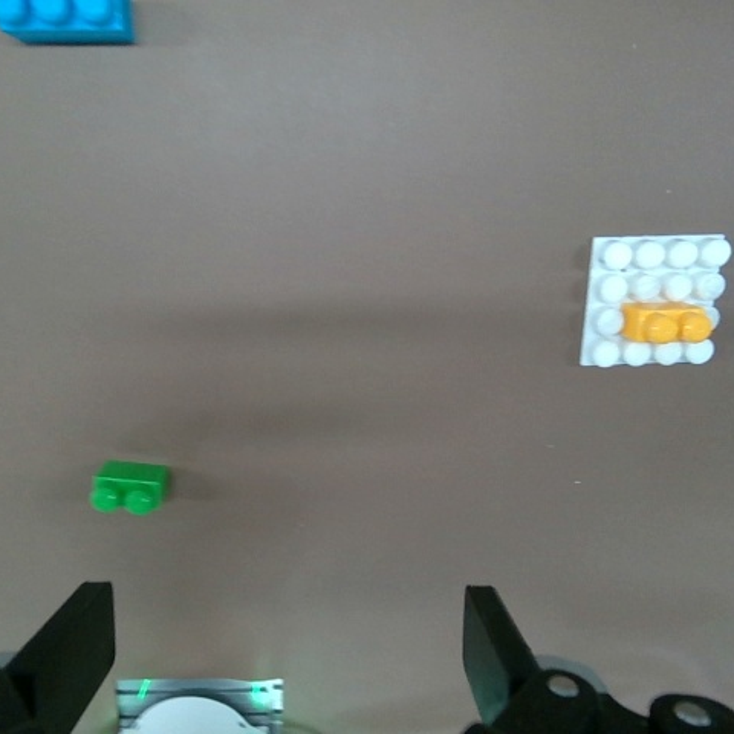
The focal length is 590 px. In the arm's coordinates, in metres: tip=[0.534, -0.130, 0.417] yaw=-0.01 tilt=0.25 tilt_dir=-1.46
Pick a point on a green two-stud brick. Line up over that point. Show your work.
Green two-stud brick: at (129, 485)
Going straight down, the gripper lands at: (302, 294)
Gap right in the image ≈ -0.172 m
Gap up in the image ≈ -0.171 m
Image right, in the arm's axes = (cos(yaw), sin(yaw)) = (cos(-0.01), sin(-0.01)) = (1.000, -0.010)
Image up, in the arm's axes = (-sin(yaw), cos(yaw)) = (0.010, 1.000)
Move = gap right * image right + gap up * image up = -0.172 * (1.000, -0.010) + (-0.171) * (0.010, 1.000) = (-0.174, -0.169) m
Target = tip + move = (0.534, -0.130) + (-0.174, -0.169) = (0.360, -0.299) m
Length of the move = sqrt((-0.174)^2 + (-0.169)^2) = 0.243 m
Lined up before the move (within 0.02 m)? 0.243 >= 0.02, so no
